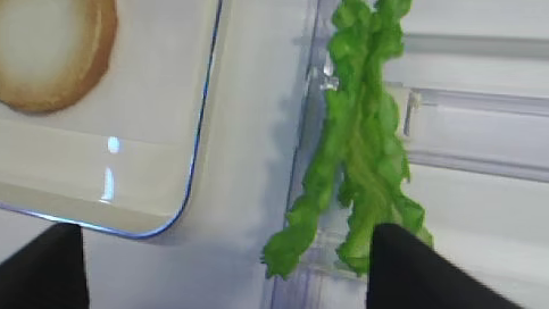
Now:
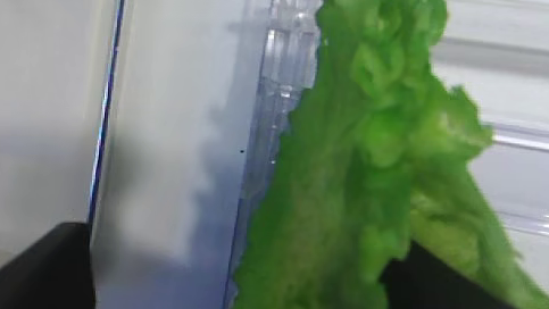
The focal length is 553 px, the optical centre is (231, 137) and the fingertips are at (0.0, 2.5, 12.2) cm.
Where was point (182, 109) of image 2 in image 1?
[260, 101]
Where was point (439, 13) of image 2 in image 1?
out of view
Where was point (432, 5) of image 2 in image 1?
out of view
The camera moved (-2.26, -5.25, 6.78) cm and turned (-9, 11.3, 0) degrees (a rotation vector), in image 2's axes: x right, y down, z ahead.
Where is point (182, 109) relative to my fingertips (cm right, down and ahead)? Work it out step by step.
Match in image 1: (260, 101)
Lens distortion: small
Corrected for the turn = (260, 101) rotated by (9, -11.3, 0) degrees = (150, 11)
Shift in y = 11 - 109 = -98 px
Pixels from centre = 11 - 137 = -126 px
Depth = (focal length * move down - pixels from centre * move ahead) / shift = (553 * (-5.25) - (-126) * 6.78) / (-98) = (-2903.25 - (-854.28)) / (-98) = -2048.97 / (-98) = 20.9 cm
Right of the camera = (x - centre x) * depth / focal length = (182 - 231) * 20.9 / 553 = -1.9 cm
Down from the camera = (y - centre y) * depth / focal length = (109 - 137) * 20.9 / 553 = -1.1 cm
From the fingertips = (right, down, depth) - fingertips = (-1.9, -1.1, 20.9) - (0.0, 2.5, 12.2) = (-1.9, -3.6, 8.7) cm
Between the fingers? no
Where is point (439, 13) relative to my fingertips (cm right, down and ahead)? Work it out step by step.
Match in image 1: out of view, so can't triangulate
Depth by eye: about 11.3 cm
Right of the camera = (x - centre x) * depth / focal length = (439 - 231) * 11.3 / 553 = 4.3 cm
Down from the camera = (y - centre y) * depth / focal length = (13 - 137) * 11.3 / 553 = -2.5 cm
From the fingertips = (right, down, depth) - fingertips = (4.3, -2.5, 11.3) - (0.0, 2.5, 12.2) = (4.3, -5.0, -0.9) cm
Between the fingers? no
